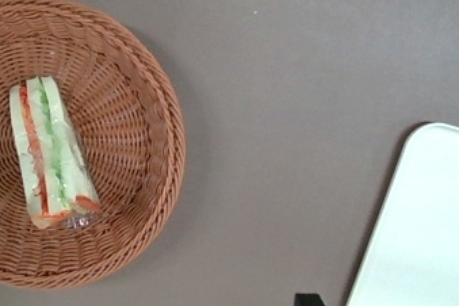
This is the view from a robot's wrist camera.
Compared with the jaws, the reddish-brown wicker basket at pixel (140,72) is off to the left.
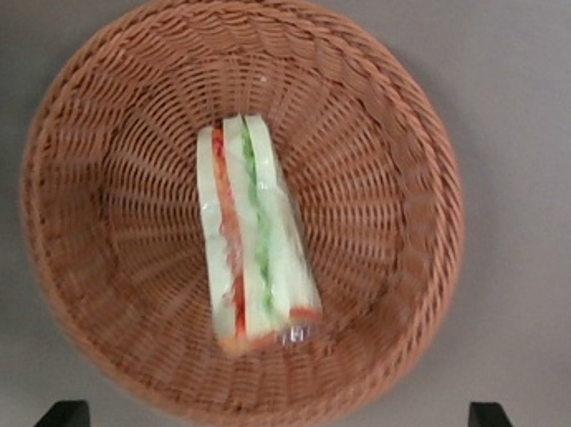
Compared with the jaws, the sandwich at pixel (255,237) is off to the left.
